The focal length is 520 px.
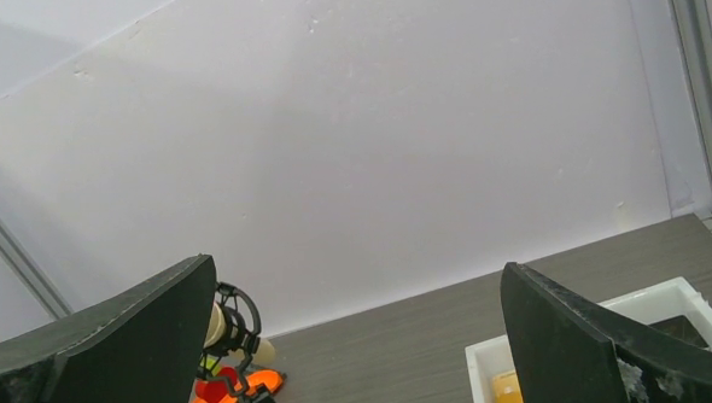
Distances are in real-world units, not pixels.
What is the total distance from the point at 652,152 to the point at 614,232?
13.3 centimetres

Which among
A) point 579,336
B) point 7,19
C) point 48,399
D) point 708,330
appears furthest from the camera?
point 7,19

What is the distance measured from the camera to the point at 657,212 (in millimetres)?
771

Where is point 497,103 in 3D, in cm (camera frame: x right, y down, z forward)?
(20.3, -14.1, 74.8)

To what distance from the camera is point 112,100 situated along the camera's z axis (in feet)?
2.823

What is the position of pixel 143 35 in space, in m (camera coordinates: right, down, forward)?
(-0.326, -0.254, 0.805)

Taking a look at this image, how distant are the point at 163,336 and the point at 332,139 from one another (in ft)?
2.345

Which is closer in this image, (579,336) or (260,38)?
(579,336)

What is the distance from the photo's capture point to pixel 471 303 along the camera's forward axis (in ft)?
2.605

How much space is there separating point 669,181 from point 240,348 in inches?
25.19

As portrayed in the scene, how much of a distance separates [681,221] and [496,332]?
31.5 centimetres

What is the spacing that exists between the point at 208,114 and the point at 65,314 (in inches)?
22.51

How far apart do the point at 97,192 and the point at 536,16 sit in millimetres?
785

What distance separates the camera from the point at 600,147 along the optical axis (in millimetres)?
748

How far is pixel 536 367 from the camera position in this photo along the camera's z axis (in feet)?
0.387

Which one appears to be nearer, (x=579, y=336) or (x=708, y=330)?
(x=579, y=336)

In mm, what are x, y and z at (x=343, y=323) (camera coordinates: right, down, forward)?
(-22, 214, 907)

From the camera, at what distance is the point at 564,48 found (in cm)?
70.2

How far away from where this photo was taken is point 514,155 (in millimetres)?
775

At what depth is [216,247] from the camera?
946mm

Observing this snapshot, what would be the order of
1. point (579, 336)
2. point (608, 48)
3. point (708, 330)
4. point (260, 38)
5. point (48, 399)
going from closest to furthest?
point (48, 399) → point (579, 336) → point (708, 330) → point (608, 48) → point (260, 38)

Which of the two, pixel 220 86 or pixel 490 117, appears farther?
pixel 220 86

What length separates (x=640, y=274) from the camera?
0.688 meters
